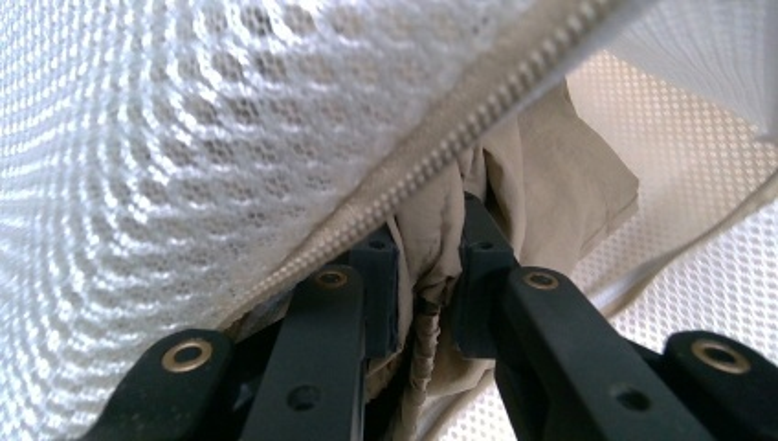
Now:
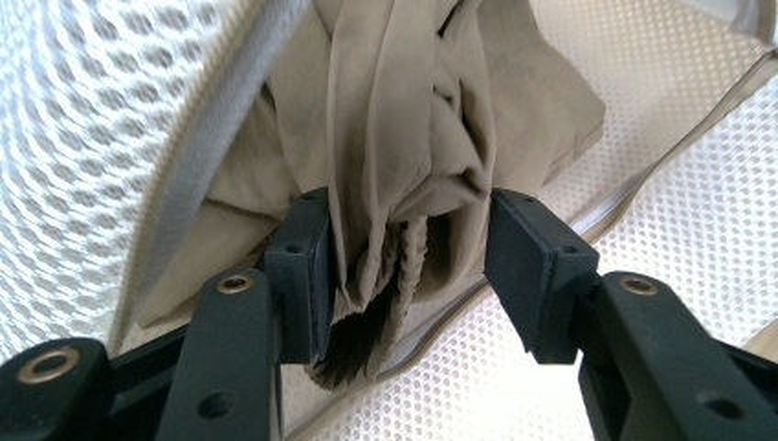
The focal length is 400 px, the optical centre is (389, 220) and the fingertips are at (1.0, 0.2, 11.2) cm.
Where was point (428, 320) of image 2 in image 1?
[440, 409]
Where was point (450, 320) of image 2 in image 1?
[458, 407]
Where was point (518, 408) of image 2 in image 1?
out of view
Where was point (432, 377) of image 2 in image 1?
out of view
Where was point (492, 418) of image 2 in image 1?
out of view
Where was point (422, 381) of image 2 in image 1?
out of view
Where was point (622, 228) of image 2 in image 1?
[633, 312]
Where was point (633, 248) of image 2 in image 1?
[643, 334]
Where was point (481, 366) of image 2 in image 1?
out of view
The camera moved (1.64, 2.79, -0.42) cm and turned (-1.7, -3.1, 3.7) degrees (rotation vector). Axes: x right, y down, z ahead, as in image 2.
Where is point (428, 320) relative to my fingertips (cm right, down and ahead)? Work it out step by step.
Match in image 1: (440, 409)
Lens distortion: small
Without the rotation = (440, 409) rotated by (1.7, 3.1, -3.7) degrees = (473, 392)
Shift in y = 392 - 320 = 72 px
Pixels from centre = 392 - 220 = 172 px
Depth = (focal length * move down - pixels from centre * move ahead) / shift = (400 * 2.79 - 172 * (-0.42)) / 72 = (1116 - (-72.24)) / 72 = 1188.24 / 72 = 16.5 cm
Right of the camera = (x - centre x) * depth / focal length = (428 - 389) * 16.5 / 400 = 1.6 cm
Down from the camera = (y - centre y) * depth / focal length = (320 - 220) * 16.5 / 400 = 4.1 cm
Offset = (right, down, depth) - fingertips = (1.6, 4.1, 16.5) - (1.0, 0.2, 11.2) = (0.6, 3.9, 5.3) cm
Between the fingers? no
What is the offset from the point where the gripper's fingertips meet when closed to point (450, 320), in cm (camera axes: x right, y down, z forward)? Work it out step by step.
Match in image 1: (458, 407)
Lens distortion: small
Without the rotation = (458, 407) rotated by (1.7, 3.1, -3.7) degrees = (491, 389)
Shift in y = 389 - 320 = 69 px
Pixels from centre = 389 - 220 = 169 px
Depth = (focal length * move down - pixels from centre * move ahead) / shift = (400 * 2.79 - 169 * (-0.42)) / 69 = (1116 - (-70.98)) / 69 = 1186.98 / 69 = 17.2 cm
Right of the camera = (x - centre x) * depth / focal length = (450 - 389) * 17.2 / 400 = 2.6 cm
Down from the camera = (y - centre y) * depth / focal length = (320 - 220) * 17.2 / 400 = 4.3 cm
Offset = (right, down, depth) - fingertips = (2.6, 4.3, 17.2) - (1.0, 0.2, 11.2) = (1.6, 4.1, 6.0) cm
Between the fingers? no
